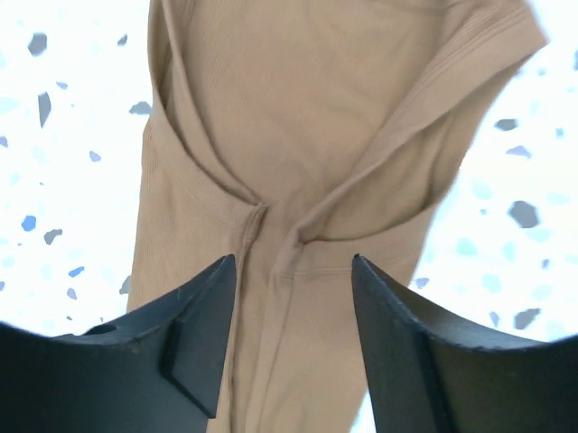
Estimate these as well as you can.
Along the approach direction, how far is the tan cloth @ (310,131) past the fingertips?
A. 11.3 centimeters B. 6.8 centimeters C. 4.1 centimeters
A
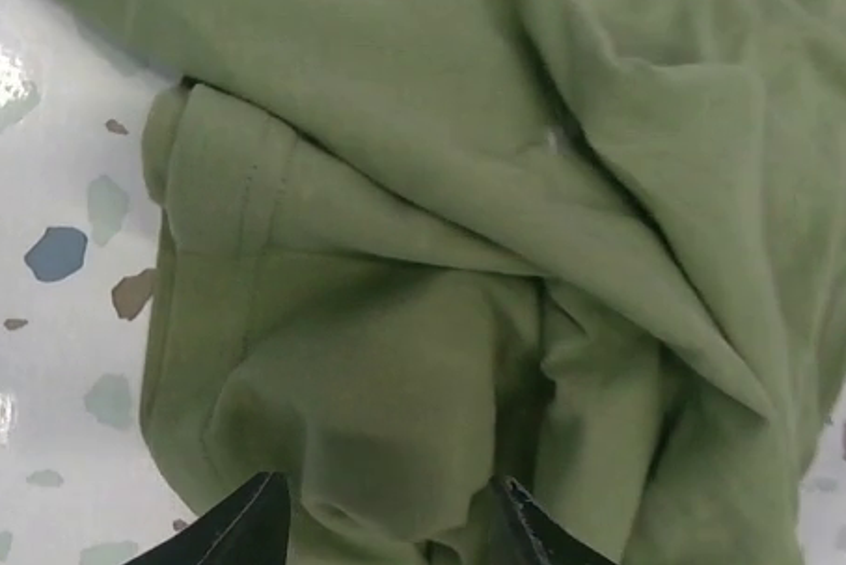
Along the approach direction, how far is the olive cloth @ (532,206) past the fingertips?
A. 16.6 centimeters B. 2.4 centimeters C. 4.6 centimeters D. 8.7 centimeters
C
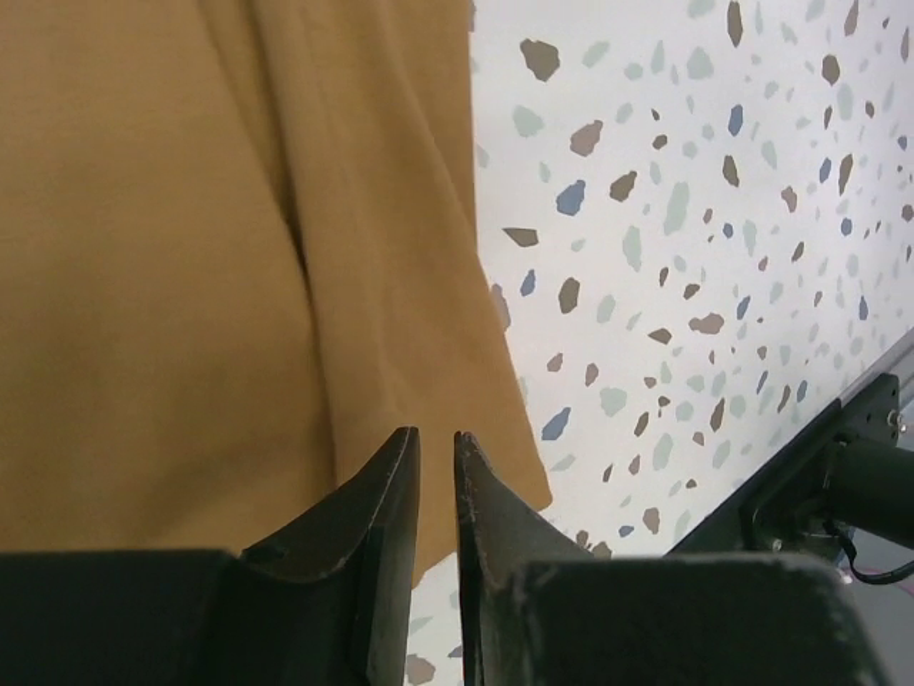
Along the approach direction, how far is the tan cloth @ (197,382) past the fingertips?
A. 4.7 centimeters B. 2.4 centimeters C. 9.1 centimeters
B
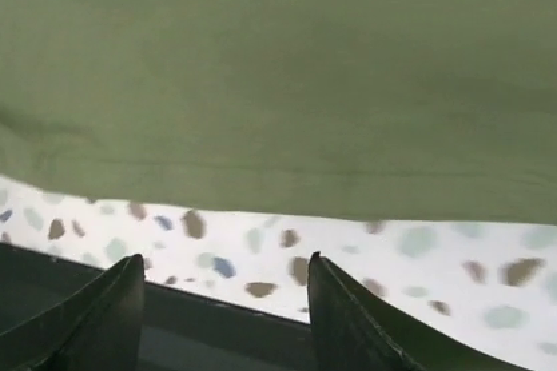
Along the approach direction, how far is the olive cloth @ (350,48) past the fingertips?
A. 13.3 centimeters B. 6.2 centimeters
A
